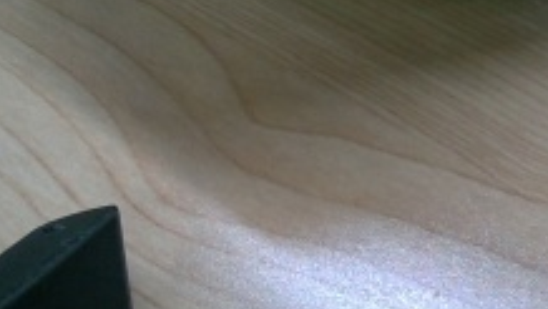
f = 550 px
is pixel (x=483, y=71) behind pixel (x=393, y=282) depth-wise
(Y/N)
Y

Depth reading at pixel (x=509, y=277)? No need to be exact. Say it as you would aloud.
ten centimetres

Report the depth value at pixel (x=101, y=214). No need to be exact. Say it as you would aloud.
eight centimetres

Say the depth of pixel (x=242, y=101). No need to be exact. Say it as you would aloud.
twelve centimetres

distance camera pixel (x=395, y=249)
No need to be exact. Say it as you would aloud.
ten centimetres

